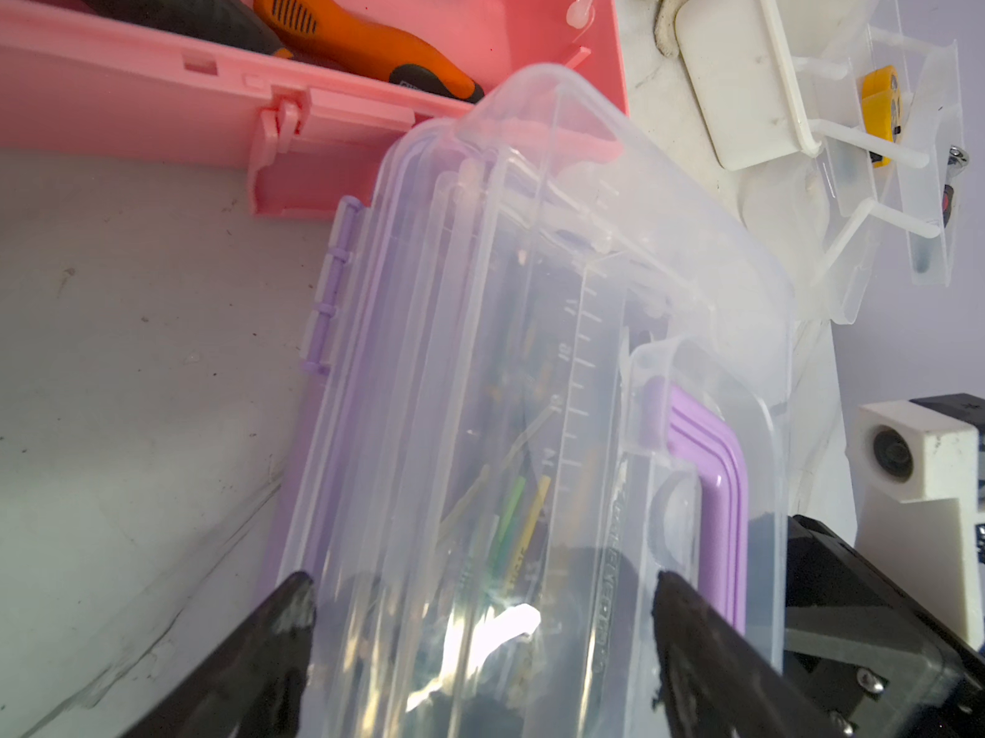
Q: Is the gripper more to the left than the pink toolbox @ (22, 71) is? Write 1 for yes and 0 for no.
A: 0
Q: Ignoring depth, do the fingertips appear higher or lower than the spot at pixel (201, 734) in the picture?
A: The fingertips are higher in the picture.
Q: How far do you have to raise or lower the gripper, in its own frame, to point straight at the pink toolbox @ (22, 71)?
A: For the arm to point straight at the pink toolbox @ (22, 71), its up/down shift in the end effector's frame is 10.0 cm up.
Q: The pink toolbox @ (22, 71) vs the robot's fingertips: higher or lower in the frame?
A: The pink toolbox @ (22, 71) is higher in the frame.
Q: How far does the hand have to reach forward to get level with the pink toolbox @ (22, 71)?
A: Ignoring sideways offset, the pink toolbox @ (22, 71) is ahead of the fingertips along the gripper's pointing direction by 5.0 cm.
